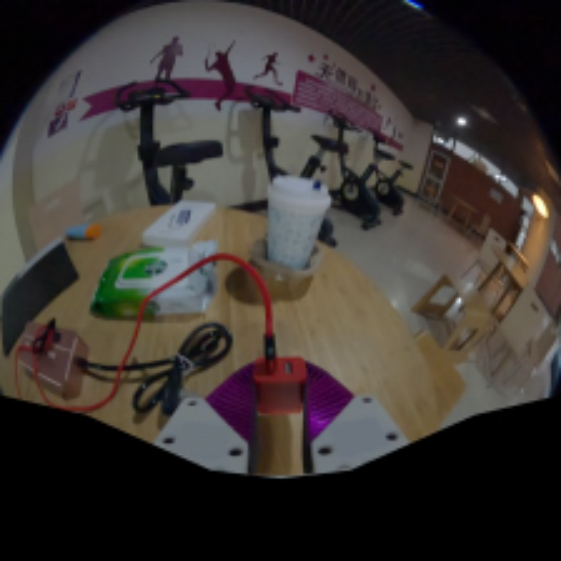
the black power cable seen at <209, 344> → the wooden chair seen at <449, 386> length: 90.6 centimetres.
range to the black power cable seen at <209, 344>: 22.7 centimetres.
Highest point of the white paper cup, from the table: 15.4 centimetres.
